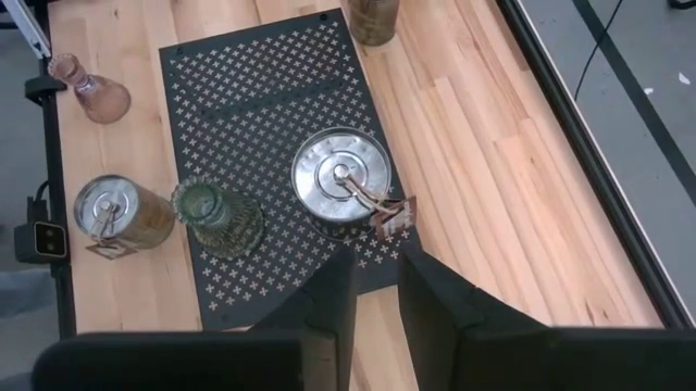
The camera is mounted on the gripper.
Right or left? Which way must the silver tin near 124,215 be moved for it to appear horizontally centred in the photo?
right
Does the silver tin near 124,215 have a width larger than 10 cm?
no
Toward which side of the frame must the paper tag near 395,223 be moved to get to the silver tin near 124,215? Say left or right.
left
